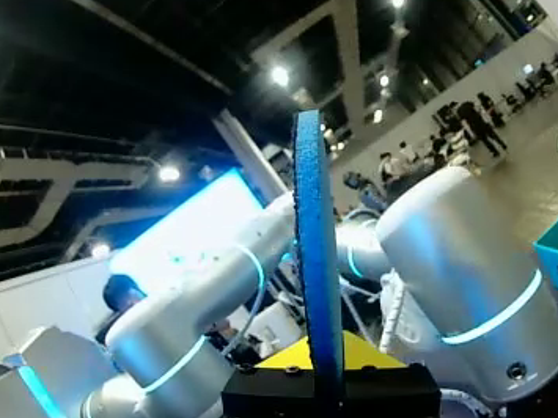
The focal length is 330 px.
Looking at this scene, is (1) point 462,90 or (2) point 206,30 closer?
(2) point 206,30

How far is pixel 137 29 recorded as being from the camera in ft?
12.963

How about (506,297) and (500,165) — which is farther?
(500,165)

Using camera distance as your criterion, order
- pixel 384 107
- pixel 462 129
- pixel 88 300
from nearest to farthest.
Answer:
pixel 88 300 < pixel 462 129 < pixel 384 107

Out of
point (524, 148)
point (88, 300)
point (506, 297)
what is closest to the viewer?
point (506, 297)

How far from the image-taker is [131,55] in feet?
13.834

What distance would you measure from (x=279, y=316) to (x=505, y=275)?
165.89 inches

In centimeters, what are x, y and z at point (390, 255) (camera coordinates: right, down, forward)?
(8.3, 3.5, 23.5)

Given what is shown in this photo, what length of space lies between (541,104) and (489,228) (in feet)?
24.622

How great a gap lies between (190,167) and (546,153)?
20.121 feet

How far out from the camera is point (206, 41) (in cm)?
476.1

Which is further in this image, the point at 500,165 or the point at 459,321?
the point at 500,165

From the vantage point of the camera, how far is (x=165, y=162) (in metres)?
6.024

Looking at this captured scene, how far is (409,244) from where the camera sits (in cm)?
21.8

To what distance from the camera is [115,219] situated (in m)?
5.679

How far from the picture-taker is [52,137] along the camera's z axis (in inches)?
163.01

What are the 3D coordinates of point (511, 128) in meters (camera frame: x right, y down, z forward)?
(4.938, -1.804, 5.698)

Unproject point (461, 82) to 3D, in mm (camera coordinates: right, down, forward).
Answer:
(4045, -2943, 6308)

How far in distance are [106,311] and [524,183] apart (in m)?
5.126

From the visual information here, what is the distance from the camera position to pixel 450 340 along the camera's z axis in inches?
8.14

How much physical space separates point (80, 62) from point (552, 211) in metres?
5.921

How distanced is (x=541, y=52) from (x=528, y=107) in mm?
1350

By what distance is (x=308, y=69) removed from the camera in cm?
639.9
